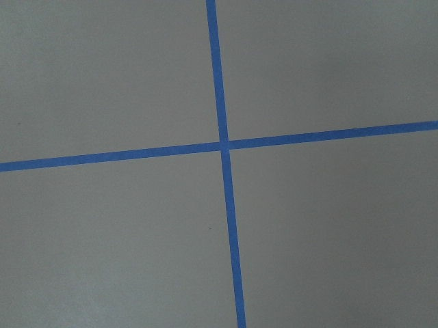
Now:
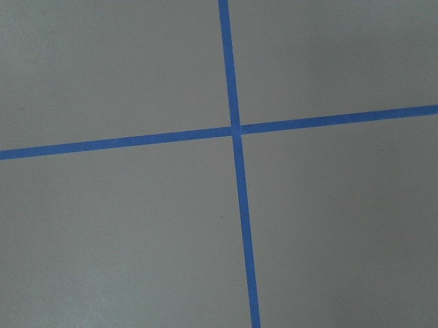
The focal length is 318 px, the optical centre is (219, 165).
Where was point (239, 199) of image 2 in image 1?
[227, 212]
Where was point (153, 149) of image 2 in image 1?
[145, 163]
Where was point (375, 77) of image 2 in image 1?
[358, 96]
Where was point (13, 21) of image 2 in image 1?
[11, 39]
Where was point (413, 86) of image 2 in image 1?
[395, 105]
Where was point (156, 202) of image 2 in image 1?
[147, 213]
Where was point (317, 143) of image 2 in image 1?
[302, 159]
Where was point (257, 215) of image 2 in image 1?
[244, 227]
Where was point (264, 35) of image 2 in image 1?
[252, 55]
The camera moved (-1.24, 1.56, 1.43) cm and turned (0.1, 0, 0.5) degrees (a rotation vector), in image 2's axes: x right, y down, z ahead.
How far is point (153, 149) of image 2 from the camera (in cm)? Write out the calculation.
Same point in image 1: (145, 163)
Lens distortion: small
With the camera's turn undone = (145, 163) rotated by (-0.1, 0, -0.5) degrees = (145, 164)
Shift in y = 164 - 149 = 15 px
Pixels from centre = 164 - 165 = -1 px
Depth = (focal length * move down - pixels from centre * move ahead) / shift = (318 * 1.56 - (-1) * 1.43) / 15 = (496.08 - (-1.43)) / 15 = 497.51 / 15 = 33.2 cm
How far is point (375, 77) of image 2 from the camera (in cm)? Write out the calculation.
Same point in image 1: (358, 96)
Lens distortion: small
With the camera's turn undone = (358, 96) rotated by (-0.1, 0, -0.5) degrees = (357, 95)
Shift in x = 357 - 375 = -18 px
Pixels from centre = 357 - 219 = 138 px
Depth = (focal length * move right - pixels from centre * move ahead) / shift = (318 * (-1.24) - 138 * 1.43) / (-18) = (-394.32 - 197.34) / (-18) = -591.66 / (-18) = 32.9 cm
